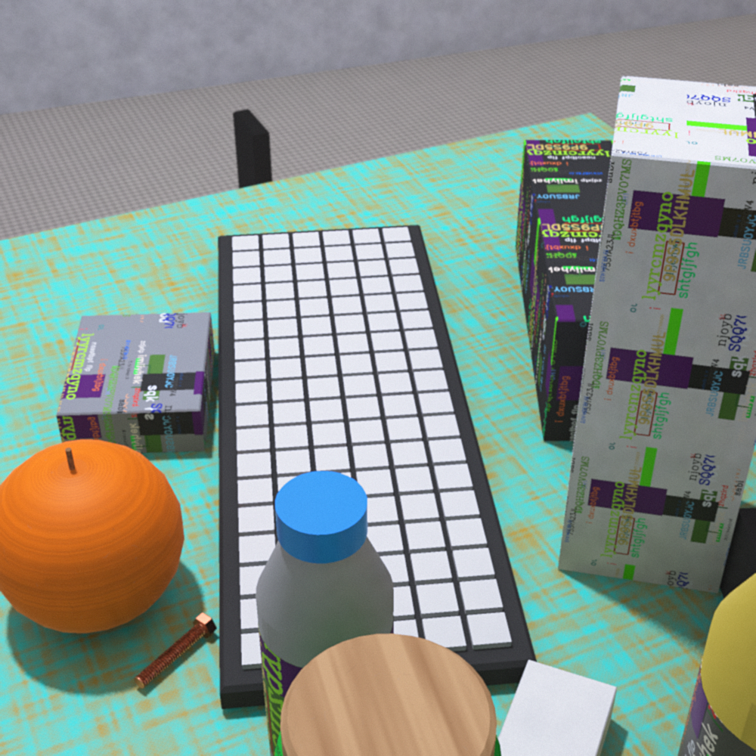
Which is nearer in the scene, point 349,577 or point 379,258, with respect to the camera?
point 349,577

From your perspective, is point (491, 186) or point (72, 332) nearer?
point (72, 332)

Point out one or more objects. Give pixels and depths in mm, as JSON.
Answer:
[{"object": "keyboard", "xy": [368, 413], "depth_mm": 612}, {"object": "box", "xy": [669, 342], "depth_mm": 462}]

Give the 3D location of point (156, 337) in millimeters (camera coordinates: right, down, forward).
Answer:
(-120, -22, 647)

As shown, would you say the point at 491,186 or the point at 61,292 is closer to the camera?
the point at 61,292

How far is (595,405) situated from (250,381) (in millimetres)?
215

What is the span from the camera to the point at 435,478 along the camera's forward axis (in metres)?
0.577

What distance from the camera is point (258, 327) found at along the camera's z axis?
673 millimetres

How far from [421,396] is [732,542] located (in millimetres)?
178

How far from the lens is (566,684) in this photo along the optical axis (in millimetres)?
472

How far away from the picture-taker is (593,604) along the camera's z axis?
0.532 meters

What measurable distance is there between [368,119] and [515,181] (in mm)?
1934

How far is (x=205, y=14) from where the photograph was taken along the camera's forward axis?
2763mm

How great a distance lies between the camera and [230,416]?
0.615m

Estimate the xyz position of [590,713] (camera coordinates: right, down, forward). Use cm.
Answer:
(8.2, 12.9, 46.1)

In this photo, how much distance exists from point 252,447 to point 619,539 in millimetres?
184

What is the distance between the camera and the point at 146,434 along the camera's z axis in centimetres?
60.5

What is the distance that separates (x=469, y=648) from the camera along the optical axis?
0.495 metres
